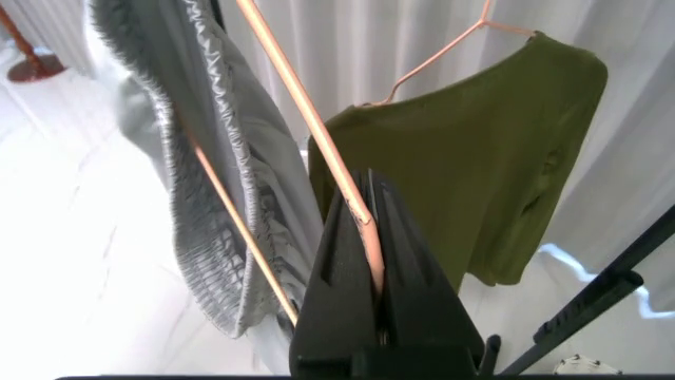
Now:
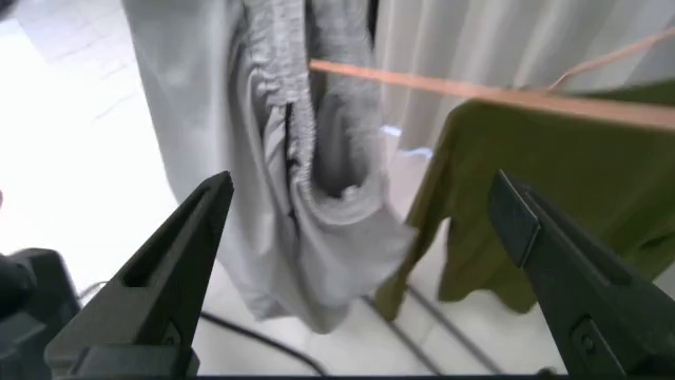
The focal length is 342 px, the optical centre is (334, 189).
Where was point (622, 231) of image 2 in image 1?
[502, 202]
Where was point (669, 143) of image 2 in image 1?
[504, 122]
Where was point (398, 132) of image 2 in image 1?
[306, 152]
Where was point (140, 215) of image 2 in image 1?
[43, 315]
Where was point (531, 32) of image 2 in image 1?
[392, 38]
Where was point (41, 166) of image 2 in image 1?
out of view
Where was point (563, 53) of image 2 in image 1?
[424, 51]
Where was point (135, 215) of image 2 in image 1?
[37, 318]
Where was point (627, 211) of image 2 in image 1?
[497, 185]
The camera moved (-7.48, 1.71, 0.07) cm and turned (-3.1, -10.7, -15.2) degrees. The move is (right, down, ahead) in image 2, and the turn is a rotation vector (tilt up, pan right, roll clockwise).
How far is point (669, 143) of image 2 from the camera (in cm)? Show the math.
In image 1: (504, 122)
Lens distortion: too large to triangulate
Estimated depth ≈ 41.0 cm
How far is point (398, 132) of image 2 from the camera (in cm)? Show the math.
In image 1: (306, 152)
Lens distortion: small
With the camera's turn undone = (306, 152) rotated by (3.1, 10.7, 15.2) degrees = (383, 135)
Parallax in x = 383 - 398 = -15 px
Pixels from centre = 383 - 334 = 49 px
Depth = (focal length * move right - pixels from centre * move ahead) / parallax = (342 * (-7.48) - 49 * 0.07) / (-15) = (-2558.16 - 3.43) / (-15) = -2561.59 / (-15) = 170.8 cm
